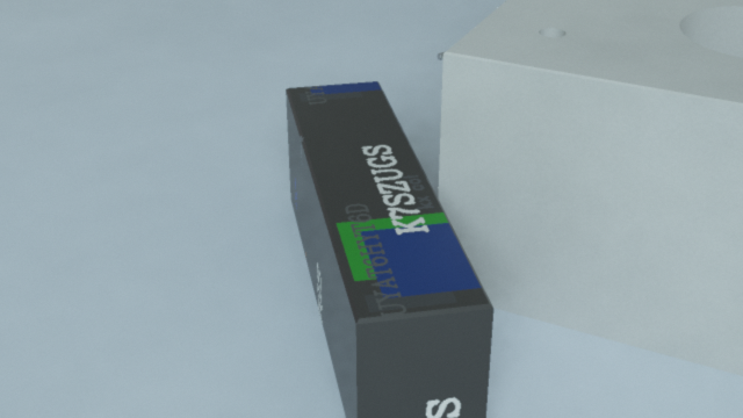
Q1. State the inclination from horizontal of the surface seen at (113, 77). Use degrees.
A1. 0°.

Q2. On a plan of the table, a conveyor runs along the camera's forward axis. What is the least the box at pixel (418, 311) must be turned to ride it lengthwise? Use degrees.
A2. 11°.

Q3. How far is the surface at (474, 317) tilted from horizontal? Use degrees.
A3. 90°.

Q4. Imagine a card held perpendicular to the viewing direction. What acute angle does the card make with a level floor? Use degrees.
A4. 60°.

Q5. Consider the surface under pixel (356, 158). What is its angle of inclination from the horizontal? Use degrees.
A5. 0°.

